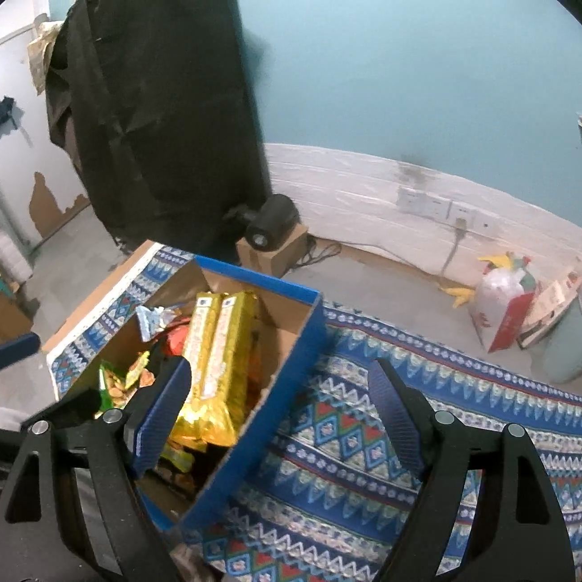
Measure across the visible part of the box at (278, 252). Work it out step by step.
Physical span ≈ 26.7 cm
Edge pixels: (241, 263), (307, 245)
Span in the image = sqrt((307 - 241)^2 + (263 - 245)^2) = 68 px
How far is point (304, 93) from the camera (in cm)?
70.1
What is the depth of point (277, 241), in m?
0.95
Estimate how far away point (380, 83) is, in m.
0.56
